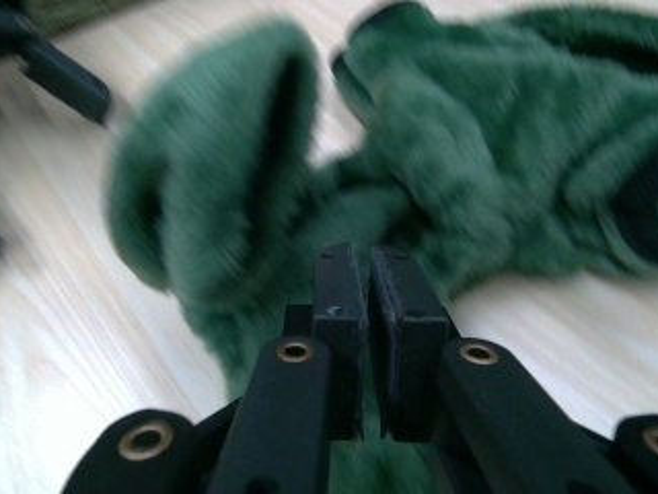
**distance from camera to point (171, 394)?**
147 millimeters

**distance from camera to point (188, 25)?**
268 millimeters

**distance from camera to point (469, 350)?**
70 millimeters

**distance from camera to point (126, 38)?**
266 millimeters

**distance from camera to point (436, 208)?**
137 millimeters

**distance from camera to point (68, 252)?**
181 millimeters

